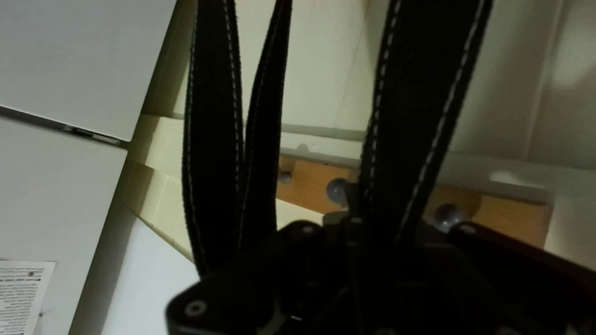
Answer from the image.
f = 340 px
### Give me the depth of the knob at (x=449, y=216).
21.0cm.

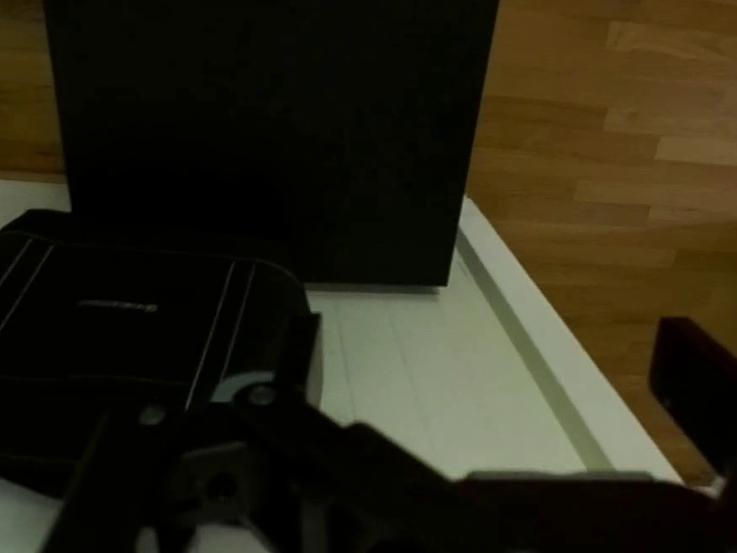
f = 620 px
### Give me the depth of pixel (x=352, y=208).
87.9cm.

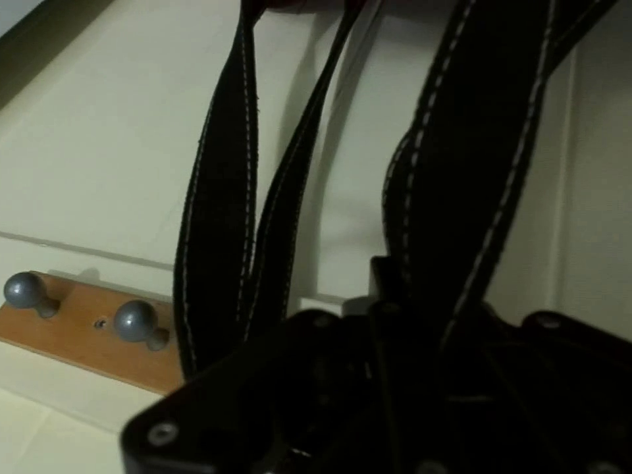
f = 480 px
### Give me the depth of the knobs at (x=135, y=320).
21.4cm.

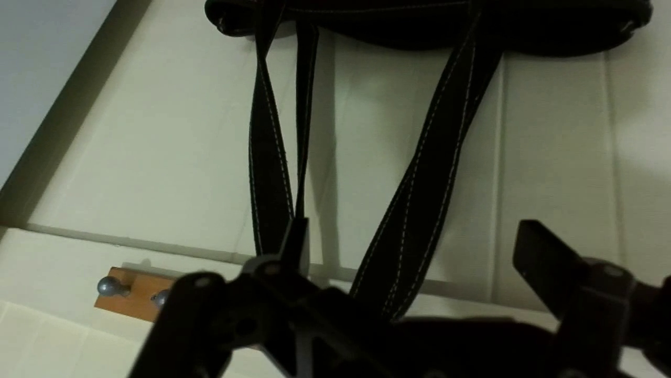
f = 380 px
### Give me the depth of pixel (x=478, y=200).
33.4cm.

